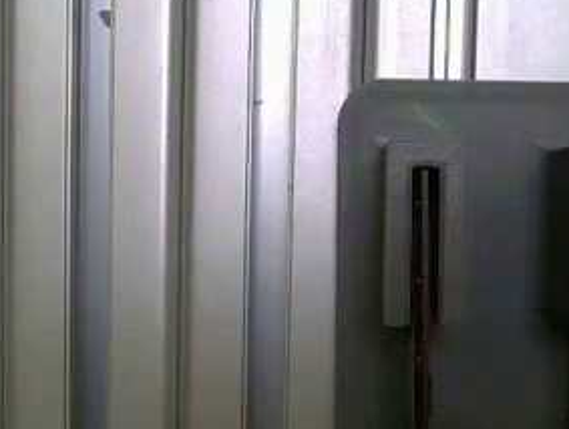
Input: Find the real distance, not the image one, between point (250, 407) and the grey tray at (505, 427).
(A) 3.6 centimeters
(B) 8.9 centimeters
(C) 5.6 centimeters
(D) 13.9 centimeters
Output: (C)
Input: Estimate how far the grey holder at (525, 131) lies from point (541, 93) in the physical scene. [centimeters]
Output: 0.9 centimeters
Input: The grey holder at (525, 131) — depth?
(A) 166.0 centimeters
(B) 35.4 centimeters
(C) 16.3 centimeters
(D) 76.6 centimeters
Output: (C)
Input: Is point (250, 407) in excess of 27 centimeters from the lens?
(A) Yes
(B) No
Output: (B)
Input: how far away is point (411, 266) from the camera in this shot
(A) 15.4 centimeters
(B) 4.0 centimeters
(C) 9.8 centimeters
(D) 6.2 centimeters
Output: (A)
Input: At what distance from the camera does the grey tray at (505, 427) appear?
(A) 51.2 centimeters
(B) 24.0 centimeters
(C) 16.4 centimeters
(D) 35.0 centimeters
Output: (C)
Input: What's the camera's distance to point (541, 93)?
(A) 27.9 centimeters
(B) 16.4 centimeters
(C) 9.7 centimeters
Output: (B)
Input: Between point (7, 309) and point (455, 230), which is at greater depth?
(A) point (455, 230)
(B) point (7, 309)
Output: (B)
